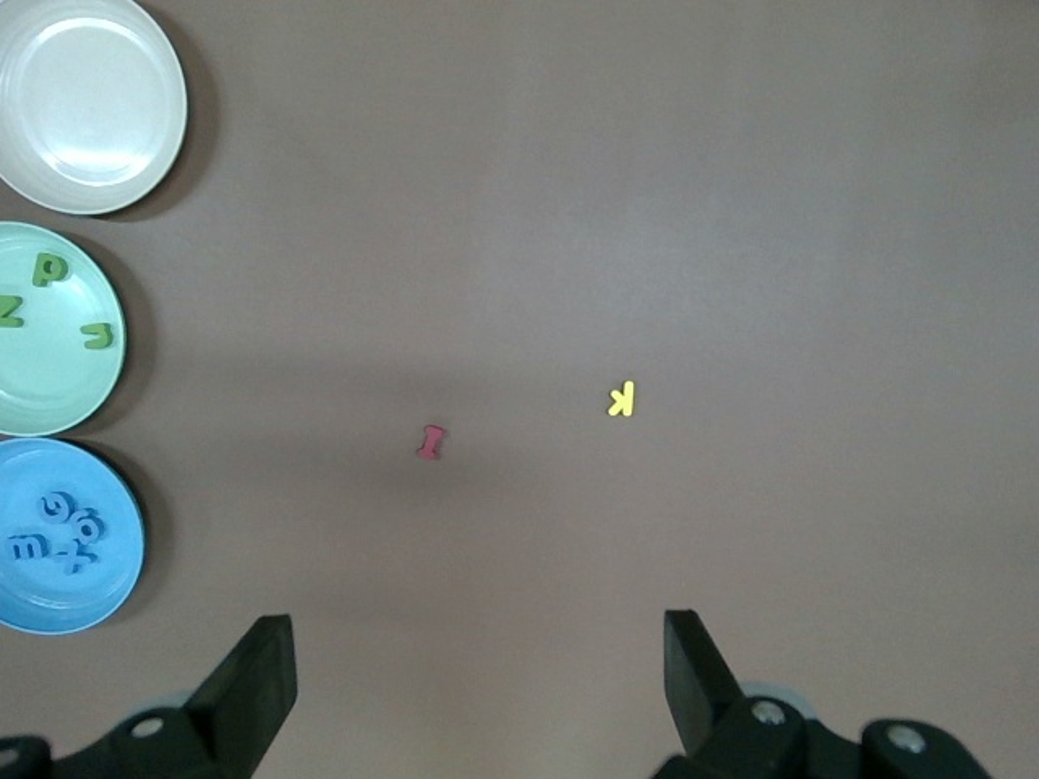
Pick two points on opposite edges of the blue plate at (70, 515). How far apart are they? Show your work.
Physical span ≈ 18.7 cm
Edge pixels: (72, 445), (72, 632)
Span in the image = 632 − 445 = 187 px
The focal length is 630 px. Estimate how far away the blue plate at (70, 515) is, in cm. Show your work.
Depth = focal length × physical span / span in the image = 630 × 18.7 / 187 = 63.0 cm
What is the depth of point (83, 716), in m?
0.654
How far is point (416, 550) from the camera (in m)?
0.624
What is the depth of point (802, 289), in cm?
58.4
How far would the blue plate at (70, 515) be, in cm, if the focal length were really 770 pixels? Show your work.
Depth = focal length × physical span / span in the image = 770 × 18.7 / 187 = 77.0 cm
